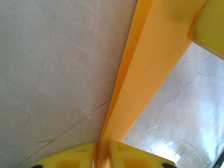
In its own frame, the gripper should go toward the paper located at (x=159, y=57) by 41 millimetres to the right and 48 millimetres up.
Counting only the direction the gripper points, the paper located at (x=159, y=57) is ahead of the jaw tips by 36 millimetres.
